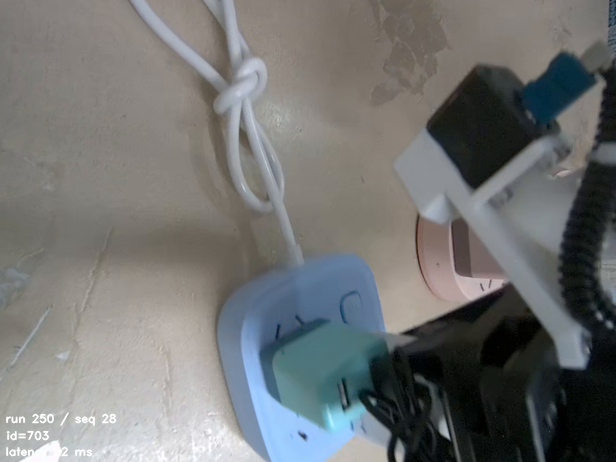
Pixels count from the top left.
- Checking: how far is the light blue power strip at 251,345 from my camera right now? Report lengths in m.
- The distance between the lens and the light blue power strip at 251,345 is 0.178 m.
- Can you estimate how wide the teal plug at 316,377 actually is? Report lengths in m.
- The real-world width of the teal plug at 316,377 is close to 0.047 m.
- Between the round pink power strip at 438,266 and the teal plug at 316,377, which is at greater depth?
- Looking at the round pink power strip at 438,266 and the teal plug at 316,377, the one further back is the round pink power strip.
